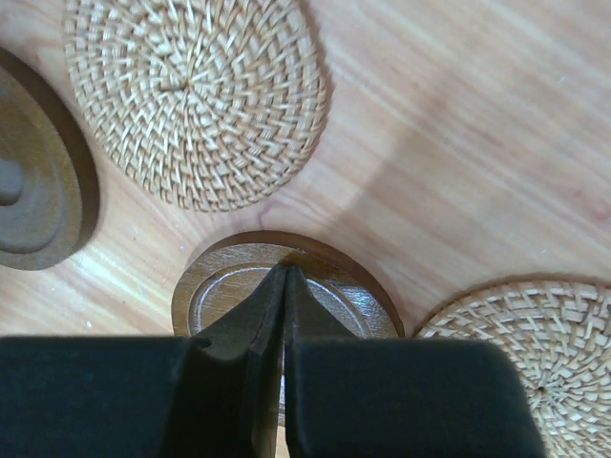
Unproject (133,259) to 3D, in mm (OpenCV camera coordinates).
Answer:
(-86, 17, 188)

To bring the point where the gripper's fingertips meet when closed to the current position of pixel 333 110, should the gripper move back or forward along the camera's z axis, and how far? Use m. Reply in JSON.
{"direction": "back", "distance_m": 0.020}

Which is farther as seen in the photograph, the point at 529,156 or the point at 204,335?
the point at 529,156

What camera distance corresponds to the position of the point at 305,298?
10.6 cm

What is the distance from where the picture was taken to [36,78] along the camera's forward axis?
15.1 centimetres

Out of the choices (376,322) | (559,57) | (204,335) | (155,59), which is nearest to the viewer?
(204,335)

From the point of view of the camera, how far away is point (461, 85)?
0.116 metres

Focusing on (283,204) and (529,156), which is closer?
(529,156)

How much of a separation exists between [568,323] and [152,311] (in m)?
0.193

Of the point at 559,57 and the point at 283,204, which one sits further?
the point at 283,204

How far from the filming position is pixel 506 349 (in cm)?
14.6

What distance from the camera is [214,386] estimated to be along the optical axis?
43 millimetres

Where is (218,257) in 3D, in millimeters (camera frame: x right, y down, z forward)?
(-36, 13, 160)

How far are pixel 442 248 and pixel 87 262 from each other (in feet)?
0.585

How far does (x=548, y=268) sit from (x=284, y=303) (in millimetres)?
99

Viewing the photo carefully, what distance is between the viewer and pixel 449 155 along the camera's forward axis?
0.126 m

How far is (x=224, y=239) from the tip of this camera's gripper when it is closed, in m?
0.035

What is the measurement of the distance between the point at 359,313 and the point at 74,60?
0.493 feet

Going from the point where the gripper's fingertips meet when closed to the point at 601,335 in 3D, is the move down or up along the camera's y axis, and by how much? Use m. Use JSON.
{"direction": "down", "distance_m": 0.021}

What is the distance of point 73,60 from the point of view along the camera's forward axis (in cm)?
14.2

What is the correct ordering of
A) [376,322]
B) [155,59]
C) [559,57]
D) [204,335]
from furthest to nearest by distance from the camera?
[376,322] → [155,59] → [559,57] → [204,335]

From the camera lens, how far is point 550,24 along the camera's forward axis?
0.340 ft

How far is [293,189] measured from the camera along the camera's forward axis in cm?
14.7

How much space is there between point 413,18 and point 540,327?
120mm

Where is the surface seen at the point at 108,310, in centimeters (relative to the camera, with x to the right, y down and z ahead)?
(-11.1, 4.8, 21.1)

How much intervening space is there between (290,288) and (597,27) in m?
0.114

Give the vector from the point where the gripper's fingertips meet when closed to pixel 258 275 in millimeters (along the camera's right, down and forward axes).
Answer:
(-12, 1, 9)
